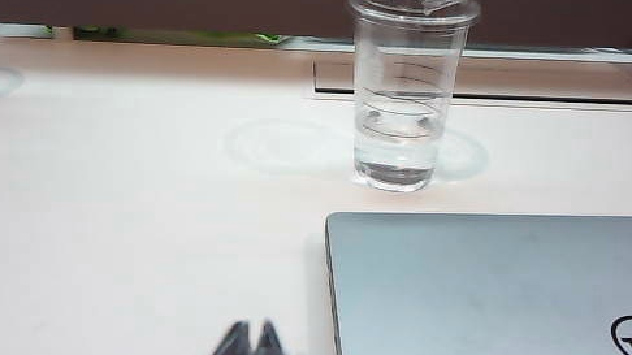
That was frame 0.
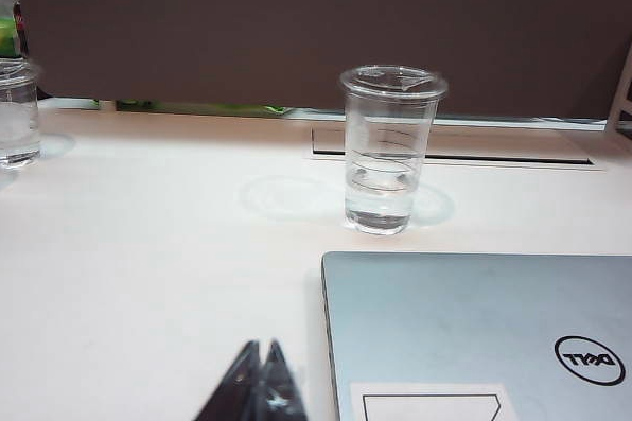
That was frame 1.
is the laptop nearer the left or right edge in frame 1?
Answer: Right
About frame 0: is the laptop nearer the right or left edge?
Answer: Right
